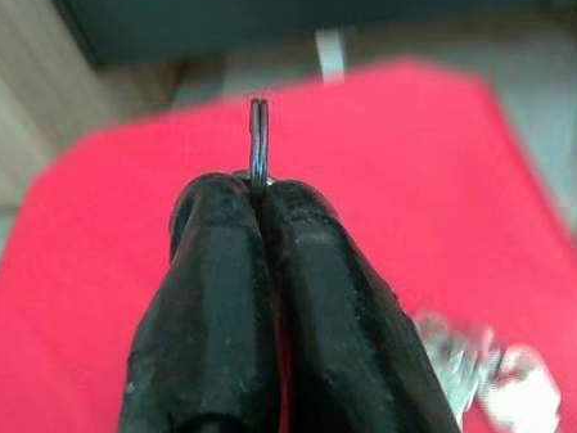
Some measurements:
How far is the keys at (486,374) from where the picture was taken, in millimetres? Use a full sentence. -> From the viewpoint of this photo, the keys at (486,374) is 164 millimetres away.
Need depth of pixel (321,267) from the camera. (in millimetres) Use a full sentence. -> The distance from the camera to pixel (321,267) is 66 millimetres.
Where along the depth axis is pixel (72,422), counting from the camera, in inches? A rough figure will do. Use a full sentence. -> The z-distance from the camera to pixel (72,422) is 7 inches.
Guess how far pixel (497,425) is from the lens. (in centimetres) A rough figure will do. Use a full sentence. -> Pixel (497,425) has a depth from the camera of 16 centimetres.
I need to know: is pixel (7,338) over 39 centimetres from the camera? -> No
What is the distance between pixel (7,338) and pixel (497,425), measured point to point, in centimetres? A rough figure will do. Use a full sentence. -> The actual distance between pixel (7,338) and pixel (497,425) is close to 19 centimetres.
